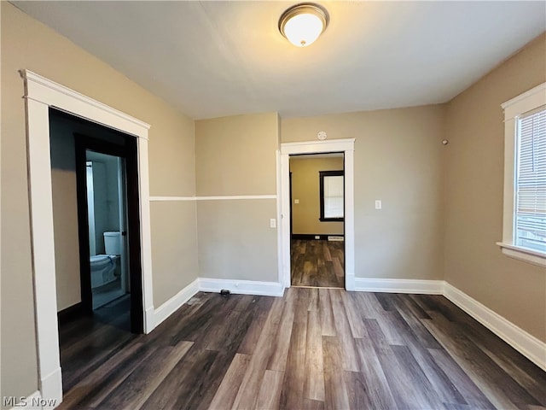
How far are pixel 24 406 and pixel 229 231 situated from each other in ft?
7.53

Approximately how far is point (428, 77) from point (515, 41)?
2.05ft

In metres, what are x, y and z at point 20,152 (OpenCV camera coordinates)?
(-1.52, -0.31, 1.37)

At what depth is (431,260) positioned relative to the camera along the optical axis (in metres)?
3.14

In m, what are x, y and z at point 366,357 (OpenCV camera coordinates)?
(0.79, 1.29, 1.93)

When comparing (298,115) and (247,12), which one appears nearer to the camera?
(247,12)

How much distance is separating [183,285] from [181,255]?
1.35ft

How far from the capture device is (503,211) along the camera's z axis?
2.13 meters

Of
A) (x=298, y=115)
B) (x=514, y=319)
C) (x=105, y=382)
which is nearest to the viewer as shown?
(x=105, y=382)

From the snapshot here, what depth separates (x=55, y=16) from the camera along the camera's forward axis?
4.69 feet

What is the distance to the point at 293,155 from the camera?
3.55 metres

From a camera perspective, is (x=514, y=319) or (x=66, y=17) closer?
(x=66, y=17)

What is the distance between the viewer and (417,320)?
2473 mm

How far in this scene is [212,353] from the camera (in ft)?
6.63

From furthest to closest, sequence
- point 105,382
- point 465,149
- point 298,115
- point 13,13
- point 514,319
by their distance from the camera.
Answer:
1. point 298,115
2. point 465,149
3. point 514,319
4. point 105,382
5. point 13,13

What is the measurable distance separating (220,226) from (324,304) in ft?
5.84

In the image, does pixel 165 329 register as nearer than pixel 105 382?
No

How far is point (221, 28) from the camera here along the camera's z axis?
158 cm

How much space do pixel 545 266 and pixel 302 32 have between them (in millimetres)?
2473

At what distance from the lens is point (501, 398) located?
150cm

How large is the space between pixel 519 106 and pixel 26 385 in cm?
410

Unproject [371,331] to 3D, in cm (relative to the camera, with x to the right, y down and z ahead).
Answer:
(99, 128, 230)

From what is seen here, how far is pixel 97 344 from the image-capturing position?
7.10ft
